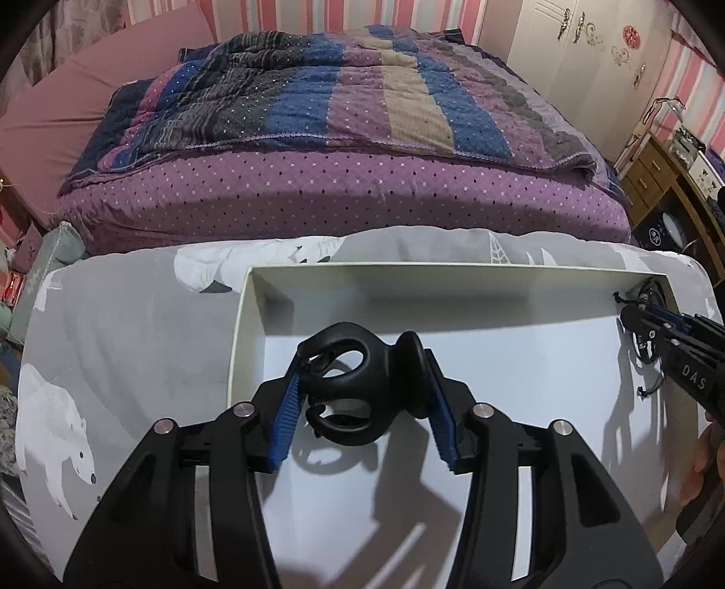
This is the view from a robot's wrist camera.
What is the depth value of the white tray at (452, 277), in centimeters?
~12.8 cm
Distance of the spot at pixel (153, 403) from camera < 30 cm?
yep
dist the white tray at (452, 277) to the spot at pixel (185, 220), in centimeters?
~75.4 cm
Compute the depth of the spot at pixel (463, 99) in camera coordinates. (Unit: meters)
~0.739 m
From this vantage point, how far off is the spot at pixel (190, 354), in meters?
~0.123 m
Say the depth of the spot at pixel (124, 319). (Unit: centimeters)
~12.7 cm
